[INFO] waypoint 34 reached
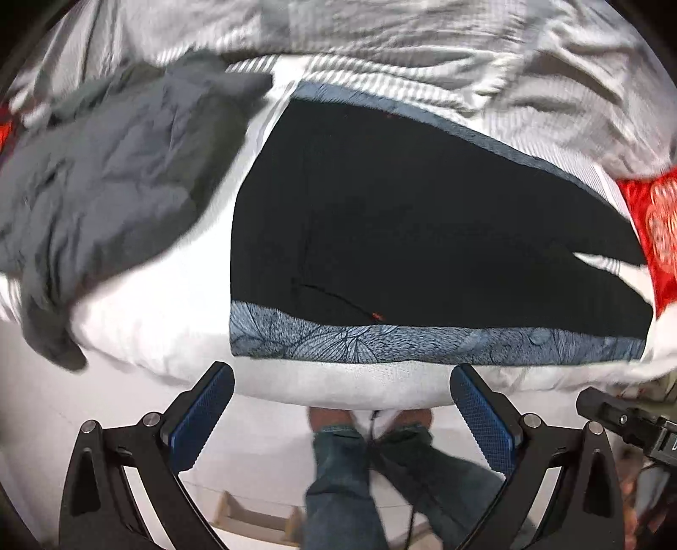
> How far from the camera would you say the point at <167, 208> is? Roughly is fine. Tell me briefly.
Depth: 20cm.
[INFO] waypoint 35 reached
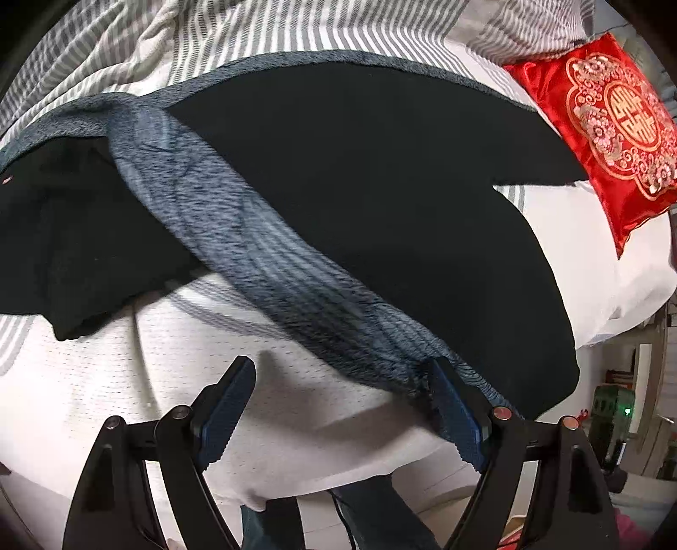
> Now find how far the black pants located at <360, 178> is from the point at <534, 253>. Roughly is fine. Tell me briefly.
~16cm
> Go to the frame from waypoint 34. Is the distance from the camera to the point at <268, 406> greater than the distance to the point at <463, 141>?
yes
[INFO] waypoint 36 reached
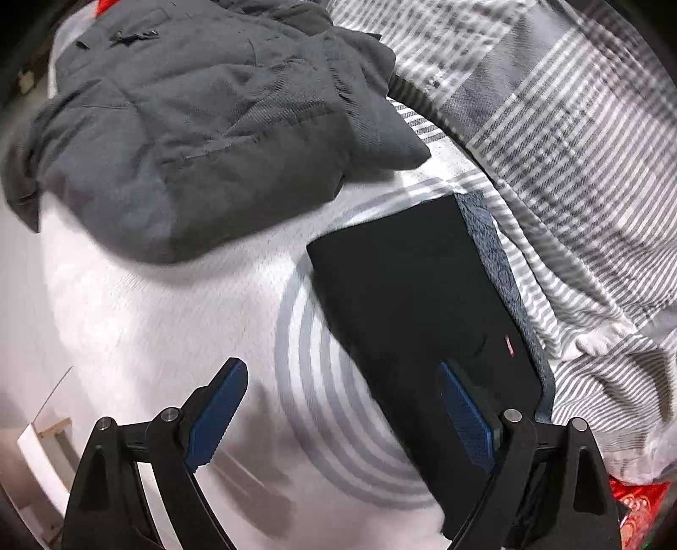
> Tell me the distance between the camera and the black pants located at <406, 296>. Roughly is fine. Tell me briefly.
Close to 18cm.
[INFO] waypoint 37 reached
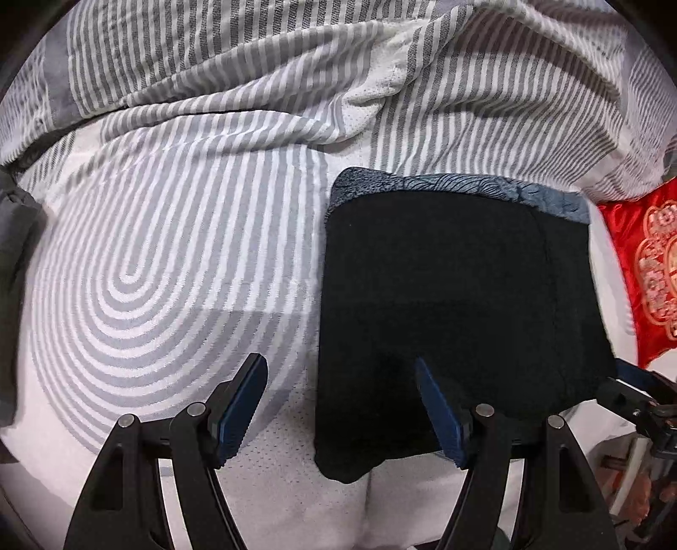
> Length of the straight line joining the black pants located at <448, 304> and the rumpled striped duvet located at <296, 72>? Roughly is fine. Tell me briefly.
Looks like 24cm.
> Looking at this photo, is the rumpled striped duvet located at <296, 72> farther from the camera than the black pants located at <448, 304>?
yes
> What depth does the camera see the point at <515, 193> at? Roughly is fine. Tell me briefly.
Close to 15cm.
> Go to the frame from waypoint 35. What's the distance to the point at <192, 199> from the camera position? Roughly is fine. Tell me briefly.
Its depth is about 12cm.
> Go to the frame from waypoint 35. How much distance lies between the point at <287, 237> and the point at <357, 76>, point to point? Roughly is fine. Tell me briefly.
roughly 16cm
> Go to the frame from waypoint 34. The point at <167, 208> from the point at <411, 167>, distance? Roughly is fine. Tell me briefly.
About 26cm apart.
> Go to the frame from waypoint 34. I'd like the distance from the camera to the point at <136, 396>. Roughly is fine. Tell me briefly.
It's about 67cm away.
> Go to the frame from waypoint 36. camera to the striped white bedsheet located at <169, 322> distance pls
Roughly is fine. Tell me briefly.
14cm or so.
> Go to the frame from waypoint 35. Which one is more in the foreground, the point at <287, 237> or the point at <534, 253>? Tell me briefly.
The point at <287, 237> is the nearer one.
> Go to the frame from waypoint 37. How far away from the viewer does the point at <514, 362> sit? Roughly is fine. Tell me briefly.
Depth: 12cm.
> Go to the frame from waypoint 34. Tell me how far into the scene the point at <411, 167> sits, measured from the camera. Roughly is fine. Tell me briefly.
I'd estimate 27cm.
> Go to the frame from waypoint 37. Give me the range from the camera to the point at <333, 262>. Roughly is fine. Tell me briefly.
The camera is 16cm from the point at <333, 262>.
